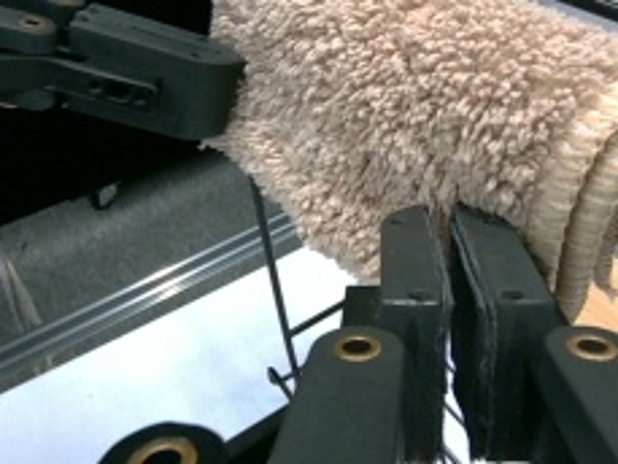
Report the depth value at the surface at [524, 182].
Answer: 8.8 centimeters
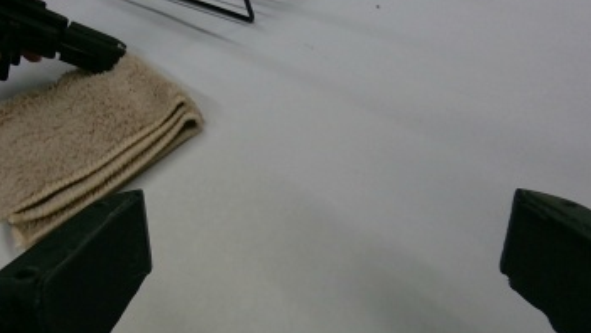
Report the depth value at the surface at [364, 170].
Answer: 18.9 centimeters
